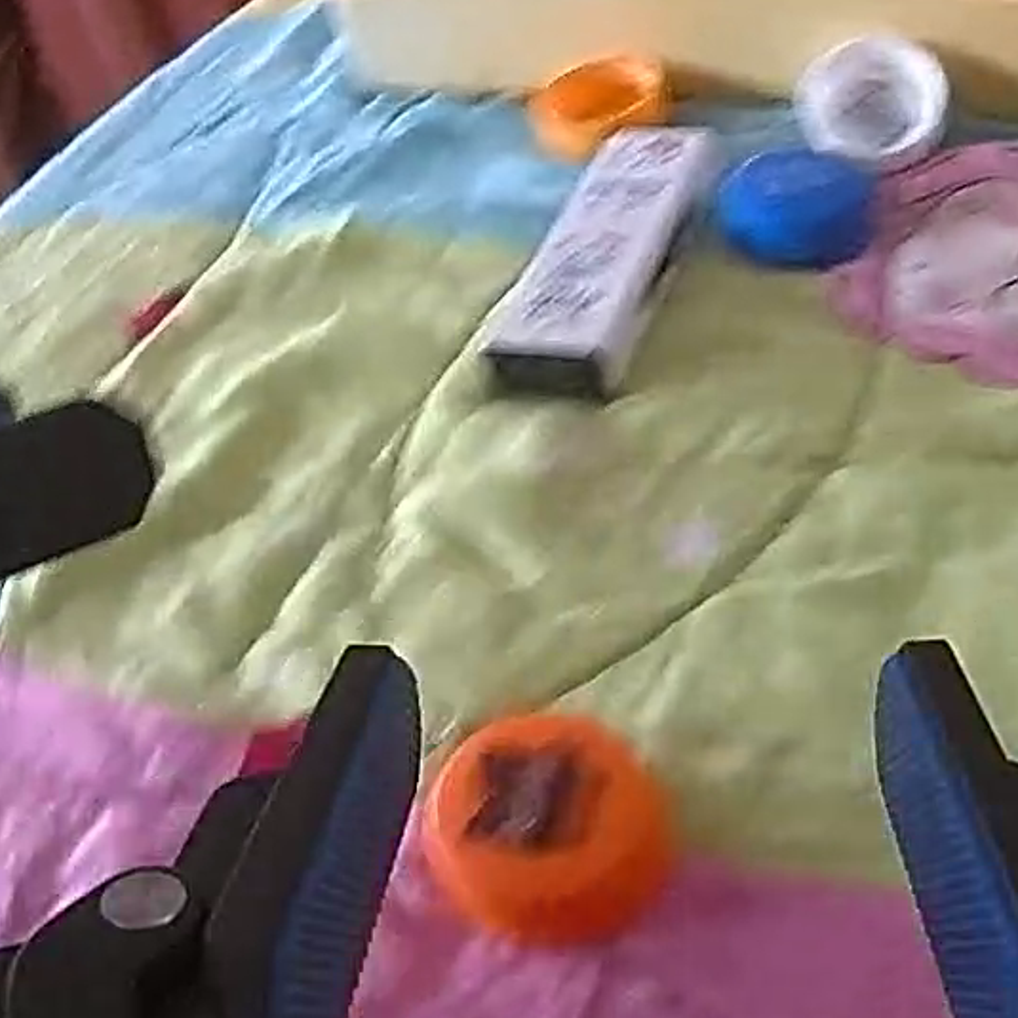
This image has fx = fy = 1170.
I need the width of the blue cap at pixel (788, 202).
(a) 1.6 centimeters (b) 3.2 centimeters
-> b
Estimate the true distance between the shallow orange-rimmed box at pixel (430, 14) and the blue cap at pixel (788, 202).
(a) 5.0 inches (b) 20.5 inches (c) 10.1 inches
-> a
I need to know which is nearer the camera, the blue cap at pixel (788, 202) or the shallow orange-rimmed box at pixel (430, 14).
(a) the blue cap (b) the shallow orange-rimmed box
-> a
